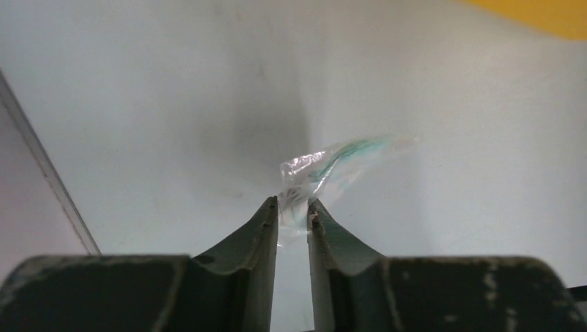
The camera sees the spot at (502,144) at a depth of 21 centimetres.
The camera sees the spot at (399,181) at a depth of 22 centimetres.
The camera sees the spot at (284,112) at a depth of 20 centimetres.
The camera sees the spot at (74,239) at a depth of 24 centimetres.
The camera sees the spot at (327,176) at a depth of 22 centimetres.
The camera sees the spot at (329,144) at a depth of 21 centimetres.
